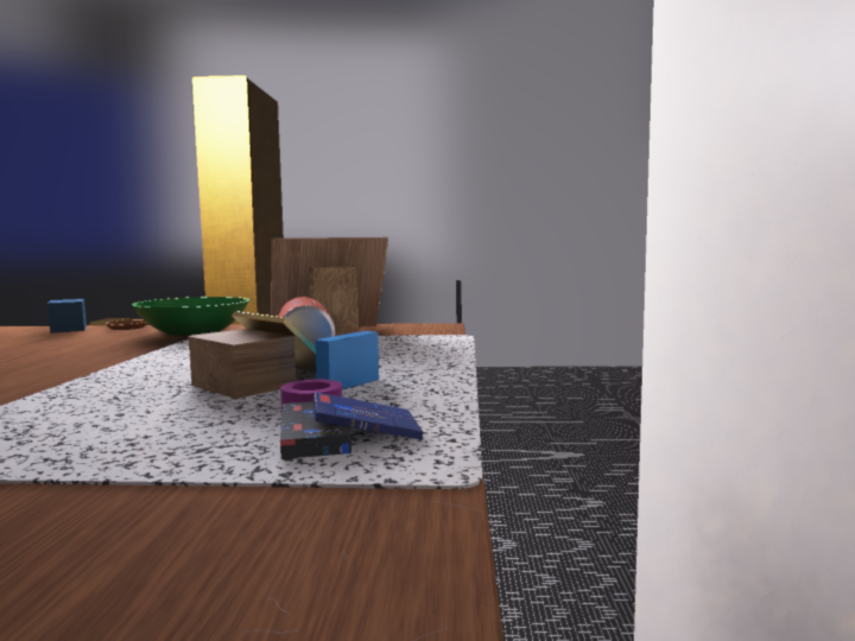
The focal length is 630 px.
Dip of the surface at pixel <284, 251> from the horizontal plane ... 59 degrees
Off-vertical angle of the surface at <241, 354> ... 0 degrees
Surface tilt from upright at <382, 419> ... 76 degrees
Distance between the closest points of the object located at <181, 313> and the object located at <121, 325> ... 2.0 inches
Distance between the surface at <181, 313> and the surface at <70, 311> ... 9.8 inches
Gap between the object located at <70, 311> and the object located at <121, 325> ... 1.2 inches
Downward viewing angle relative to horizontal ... 7 degrees
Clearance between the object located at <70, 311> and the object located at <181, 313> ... 4.5 inches
